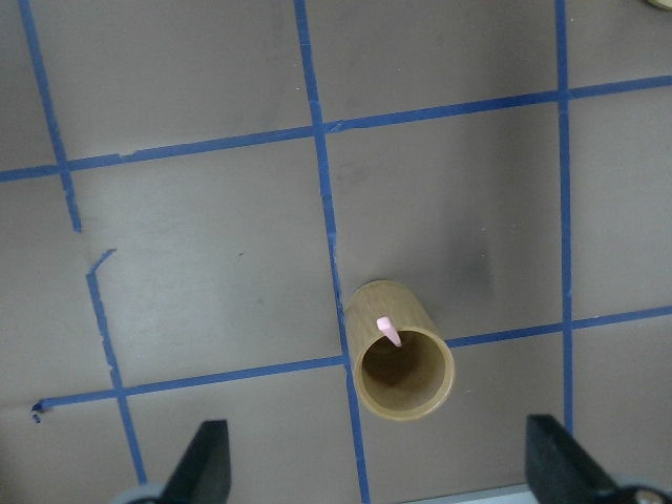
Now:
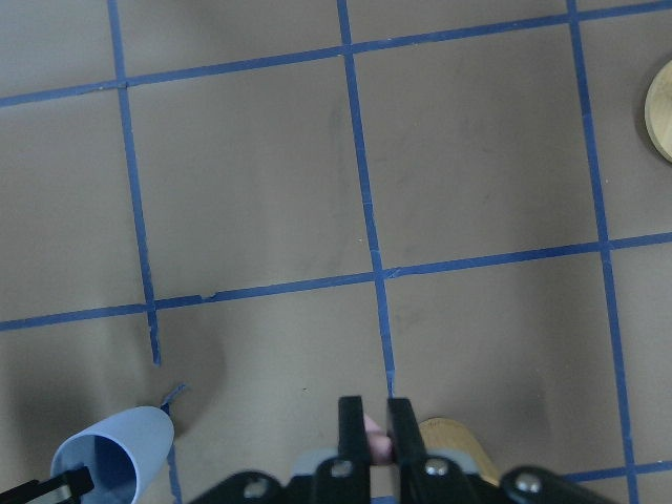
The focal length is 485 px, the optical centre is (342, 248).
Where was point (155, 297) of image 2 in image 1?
[68, 157]
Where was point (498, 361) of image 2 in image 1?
[444, 221]
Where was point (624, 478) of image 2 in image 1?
[560, 334]
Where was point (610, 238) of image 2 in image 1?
[570, 87]
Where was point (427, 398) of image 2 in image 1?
[369, 260]
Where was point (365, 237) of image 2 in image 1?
[303, 85]
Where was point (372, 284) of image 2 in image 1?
[311, 139]
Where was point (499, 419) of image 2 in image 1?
[443, 280]
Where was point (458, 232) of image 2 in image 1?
[406, 79]
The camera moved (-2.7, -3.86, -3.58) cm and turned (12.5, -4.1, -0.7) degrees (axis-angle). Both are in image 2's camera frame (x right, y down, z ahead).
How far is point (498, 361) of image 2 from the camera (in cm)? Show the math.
Same point in image 1: (444, 221)
Lens distortion: small
Without the rotation = (444, 221) rotated by (-12.5, 4.1, 0.7) degrees = (482, 330)
Disparity in y = 330 − 361 = -31 px
Pixels from centre = 330 − 248 = 82 px
Depth = (focal length × move down − pixels from centre × move ahead) ÷ disparity = (485 × (-3.86) − 82 × (-3.58)) ÷ (-31) = (-1872.1 − (-293.56)) ÷ (-31) = -1578.54 ÷ (-31) = 50.9 cm
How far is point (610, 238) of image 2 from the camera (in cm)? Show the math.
Same point in image 1: (570, 87)
Lens distortion: small
Without the rotation = (570, 87) rotated by (-12.5, 4.1, 0.7) degrees = (603, 197)
Disparity in y = 197 − 238 = -41 px
Pixels from centre = 197 − 248 = -51 px
Depth = (focal length × move down − pixels from centre × move ahead) ÷ disparity = (485 × (-3.86) − (-51) × (-3.58)) ÷ (-41) = (-1872.1 − 182.58) ÷ (-41) = -2054.68 ÷ (-41) = 50.1 cm
